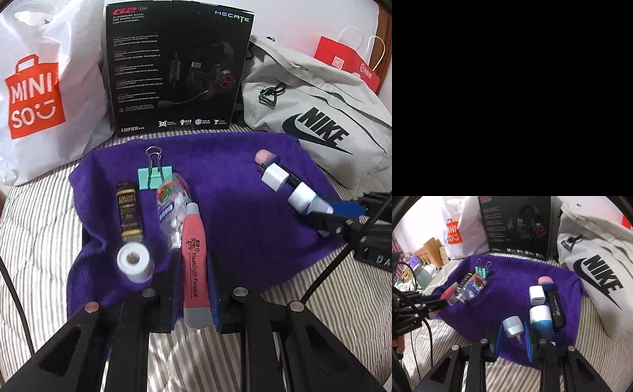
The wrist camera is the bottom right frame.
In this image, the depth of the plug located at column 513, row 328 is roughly 10.3cm.
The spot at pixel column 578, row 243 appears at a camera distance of 16.0cm.
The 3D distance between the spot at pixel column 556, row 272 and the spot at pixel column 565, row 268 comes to 7.4cm.
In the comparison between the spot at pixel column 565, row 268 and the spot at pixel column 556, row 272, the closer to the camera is the spot at pixel column 556, row 272.
